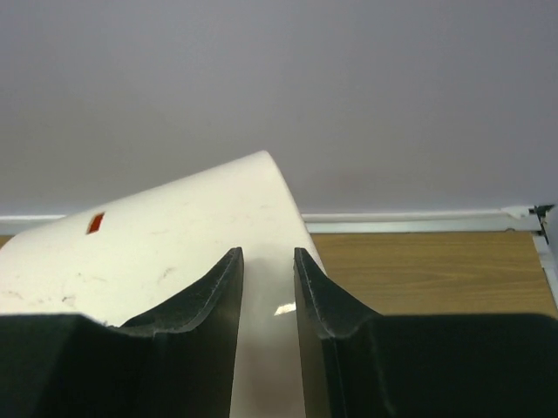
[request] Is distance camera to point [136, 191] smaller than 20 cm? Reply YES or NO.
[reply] NO
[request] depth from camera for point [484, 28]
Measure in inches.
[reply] Depth: 9.4 in.
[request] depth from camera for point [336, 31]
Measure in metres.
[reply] That's 0.250 m.
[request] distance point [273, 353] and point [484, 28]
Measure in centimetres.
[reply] The distance is about 25.9 cm.
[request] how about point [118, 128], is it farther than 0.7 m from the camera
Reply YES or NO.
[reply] NO
